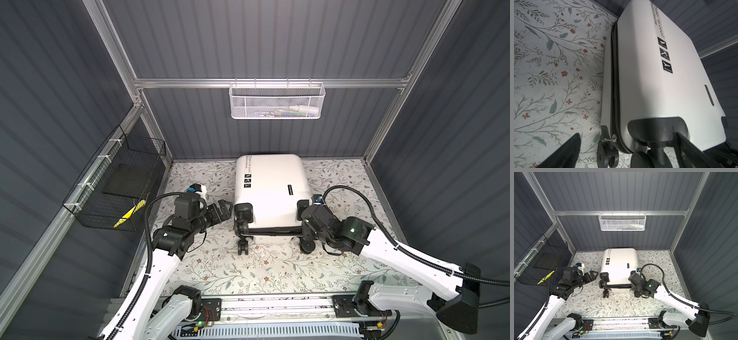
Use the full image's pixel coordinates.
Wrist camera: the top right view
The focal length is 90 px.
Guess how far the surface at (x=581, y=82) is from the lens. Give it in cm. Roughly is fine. Depth: 30 cm.
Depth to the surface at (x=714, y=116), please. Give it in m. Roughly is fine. 0.22 m.
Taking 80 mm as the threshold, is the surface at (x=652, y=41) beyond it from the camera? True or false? True.
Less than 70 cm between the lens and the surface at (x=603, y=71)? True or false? True.
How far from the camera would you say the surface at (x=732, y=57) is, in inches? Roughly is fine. It's 24 in away.
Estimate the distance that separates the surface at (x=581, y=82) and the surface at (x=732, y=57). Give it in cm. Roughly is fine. roughly 91 cm
